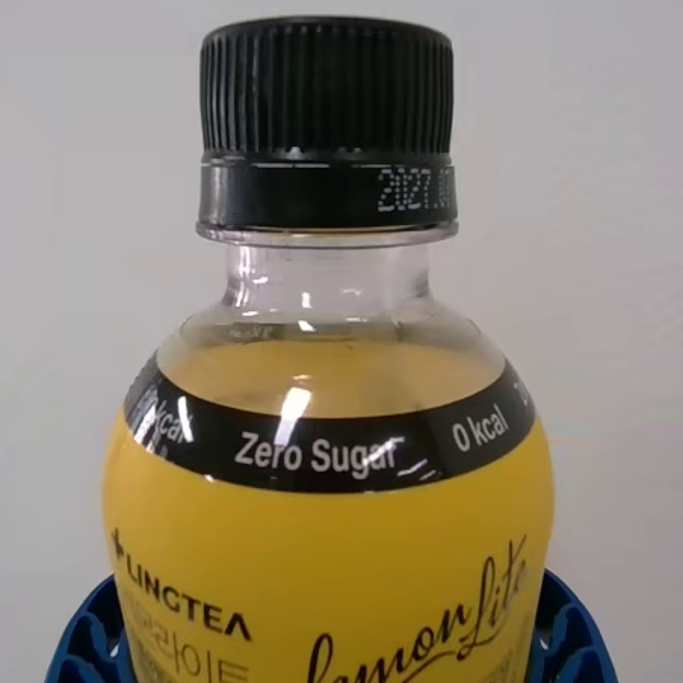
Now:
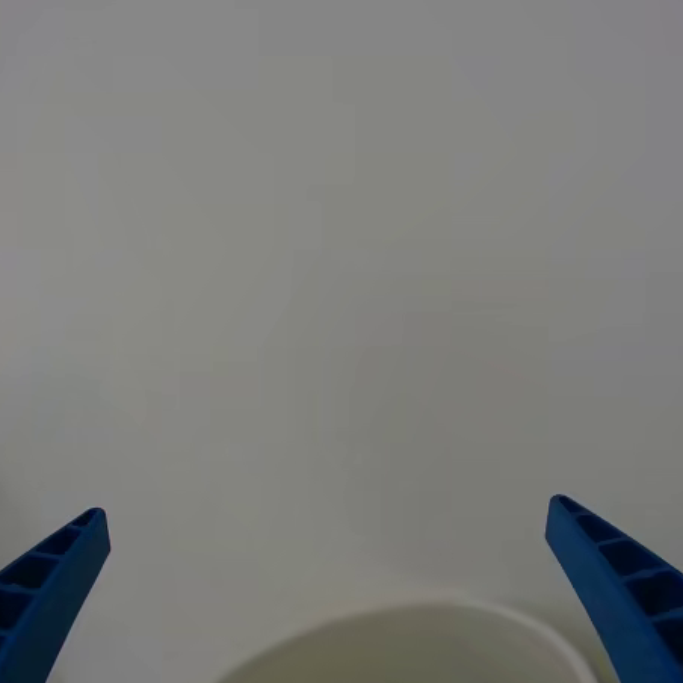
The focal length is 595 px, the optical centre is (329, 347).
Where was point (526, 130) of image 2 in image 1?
out of view
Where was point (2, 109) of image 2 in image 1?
out of view
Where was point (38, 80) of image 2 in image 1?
out of view
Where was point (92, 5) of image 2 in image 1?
out of view
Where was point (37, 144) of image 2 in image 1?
out of view
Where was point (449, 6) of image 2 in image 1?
out of view
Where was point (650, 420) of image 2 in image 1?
out of view
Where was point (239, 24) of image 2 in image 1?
out of view
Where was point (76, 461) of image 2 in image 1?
out of view
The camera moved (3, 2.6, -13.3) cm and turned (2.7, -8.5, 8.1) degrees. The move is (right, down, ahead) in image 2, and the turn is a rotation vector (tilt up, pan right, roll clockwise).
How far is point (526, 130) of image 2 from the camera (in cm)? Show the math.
In image 1: out of view, so can't triangulate
Estimated depth ≈ 23.8 cm
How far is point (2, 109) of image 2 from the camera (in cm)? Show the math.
In image 1: out of view, so can't triangulate
Estimated depth ≈ 43.7 cm
